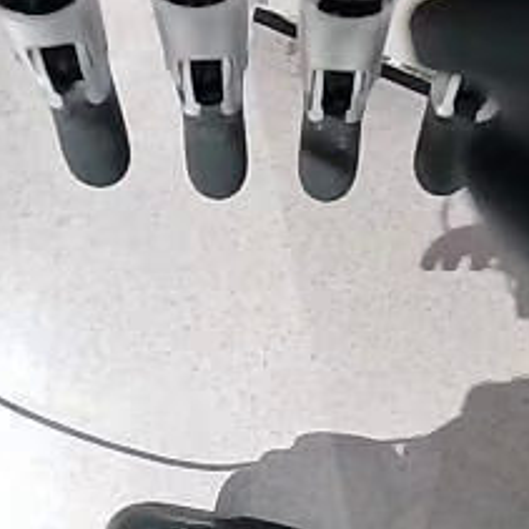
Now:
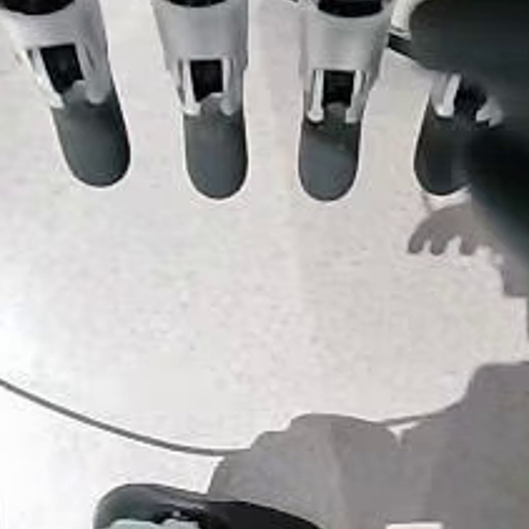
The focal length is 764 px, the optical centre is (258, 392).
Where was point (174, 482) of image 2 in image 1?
[181, 501]
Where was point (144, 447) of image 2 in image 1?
[151, 466]
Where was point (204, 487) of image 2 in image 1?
[210, 505]
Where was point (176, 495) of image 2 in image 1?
[184, 513]
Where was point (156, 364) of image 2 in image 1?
[162, 387]
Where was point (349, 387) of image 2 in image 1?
[350, 403]
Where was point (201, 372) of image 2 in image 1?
[206, 392]
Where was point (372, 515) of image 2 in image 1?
out of view
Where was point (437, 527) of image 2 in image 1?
out of view
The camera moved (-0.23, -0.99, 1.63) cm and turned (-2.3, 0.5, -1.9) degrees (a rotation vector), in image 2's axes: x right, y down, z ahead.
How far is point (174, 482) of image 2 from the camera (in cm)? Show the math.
Match in image 1: (181, 501)
Lens distortion: small
Without the rotation = (181, 501) rotated by (2.3, -0.5, 1.9) degrees = (172, 467)
Shift in y = 467 - 482 = -15 px
Pixels from centre = 467 - 392 = 75 px
Depth = (focal length · move down - pixels from centre · move ahead) / shift = (764 · (-0.99) - 75 · 1.63) / (-15) = (-756.36 - 122.25) / (-15) = -878.61 / (-15) = 58.6 cm
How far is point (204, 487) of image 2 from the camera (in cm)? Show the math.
Match in image 1: (210, 505)
Lens distortion: small
Without the rotation = (210, 505) rotated by (2.3, -0.5, 1.9) degrees = (200, 472)
Shift in y = 472 - 487 = -15 px
Pixels from centre = 472 - 392 = 80 px
Depth = (focal length · move down - pixels from centre · move ahead) / shift = (764 · (-0.99) - 80 · 1.63) / (-15) = (-756.36 - 130.4) / (-15) = -886.76 / (-15) = 59.1 cm
